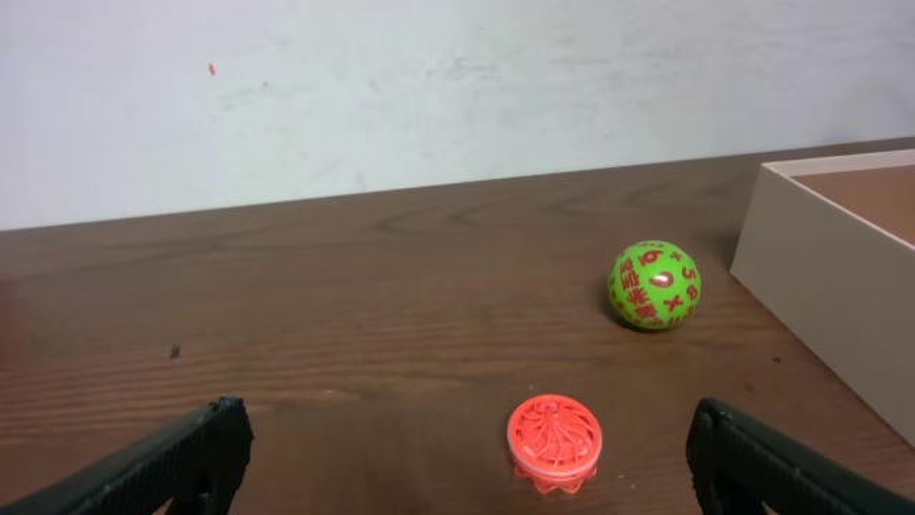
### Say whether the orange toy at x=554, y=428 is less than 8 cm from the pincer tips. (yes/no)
No

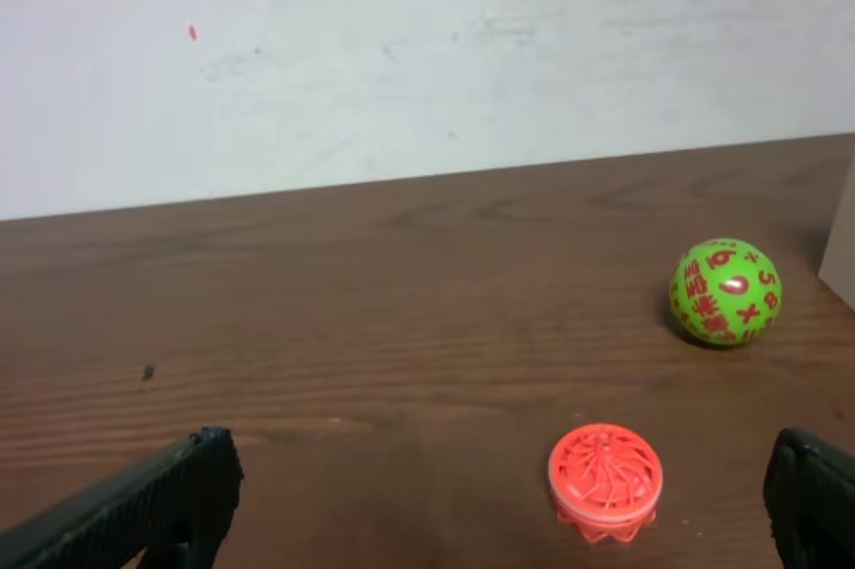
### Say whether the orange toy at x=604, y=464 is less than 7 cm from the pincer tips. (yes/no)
No

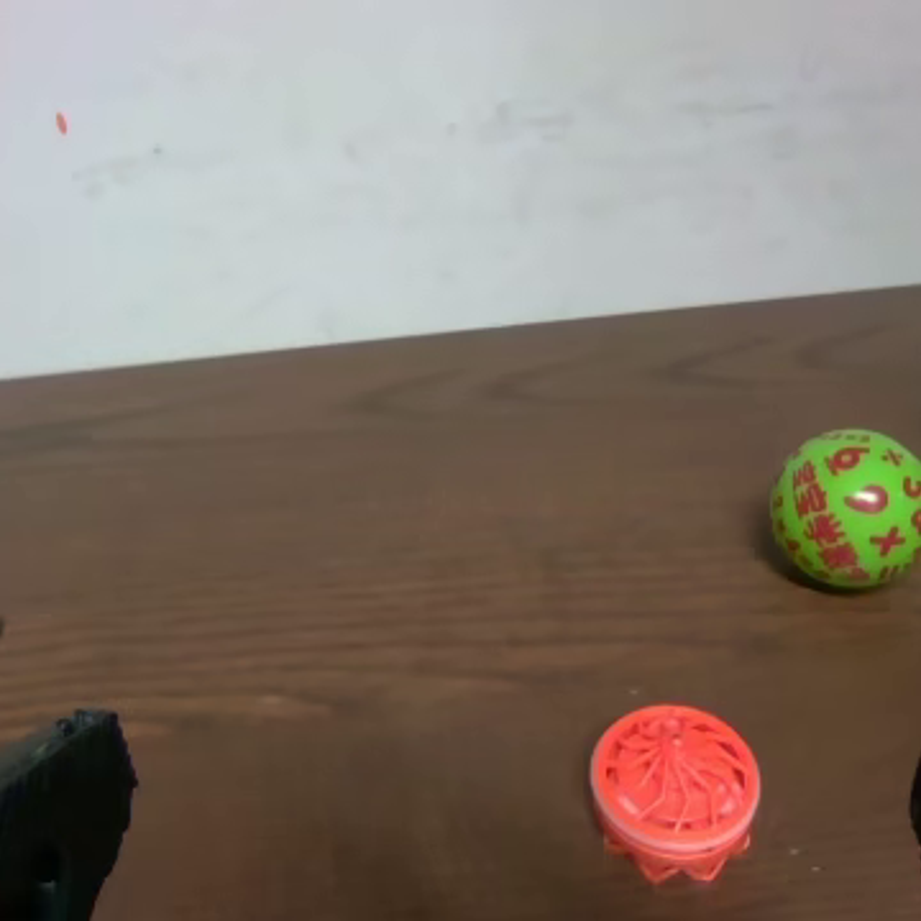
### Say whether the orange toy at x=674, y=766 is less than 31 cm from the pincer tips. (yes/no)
Yes

